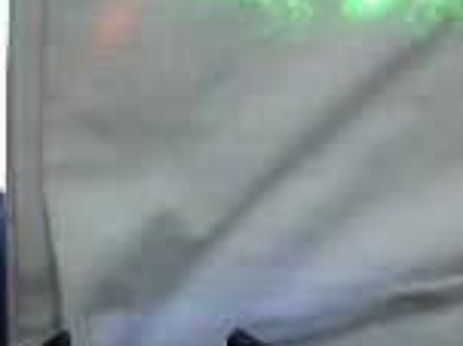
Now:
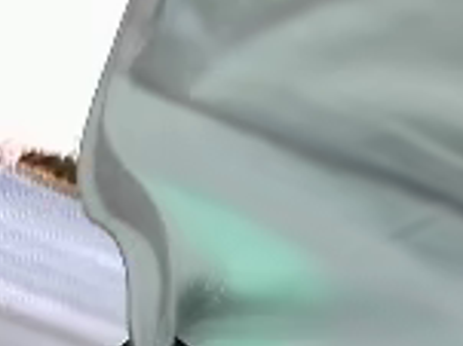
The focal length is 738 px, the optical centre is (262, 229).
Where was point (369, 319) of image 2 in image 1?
out of view
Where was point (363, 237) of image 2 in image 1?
out of view
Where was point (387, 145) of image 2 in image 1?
out of view
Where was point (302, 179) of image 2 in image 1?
out of view
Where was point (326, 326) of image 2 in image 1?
out of view
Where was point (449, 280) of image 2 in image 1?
out of view
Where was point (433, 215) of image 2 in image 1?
out of view
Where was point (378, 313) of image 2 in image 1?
out of view
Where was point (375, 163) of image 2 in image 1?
out of view
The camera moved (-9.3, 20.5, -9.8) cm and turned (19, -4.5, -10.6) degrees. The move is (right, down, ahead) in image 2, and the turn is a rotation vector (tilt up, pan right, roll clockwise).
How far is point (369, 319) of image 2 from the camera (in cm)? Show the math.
Same point in image 1: out of view, so can't triangulate
Depth by eye ≈ 29.0 cm
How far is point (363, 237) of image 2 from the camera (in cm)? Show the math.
Same point in image 1: out of view, so can't triangulate
Depth by eye ≈ 28.3 cm
